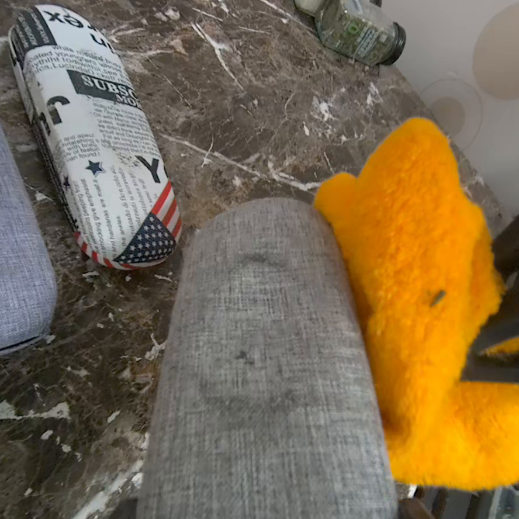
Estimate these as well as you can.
Q1. Measure the newspaper-print case @ (99, 137) for me, longest side. (in cm) Just the number.
A1. 16.0

Q2. Estimate the distance from the camera to the orange fluffy cloth @ (421, 289). (in cm) Just the number.
A2. 11.0

Q3. To pick up the newspaper-print case @ (99, 137), how wide is it across? (in cm) Just the number.
A3. 6.3

Q4. Give the depth of the grey eyeglass case @ (257, 373) relative to the camera. (in cm) Just the number.
A4. 10.2

Q5. Where along the depth axis is the newspaper-print case @ (99, 137), counting from the camera? (in cm) Just the number.
A5. 21.1

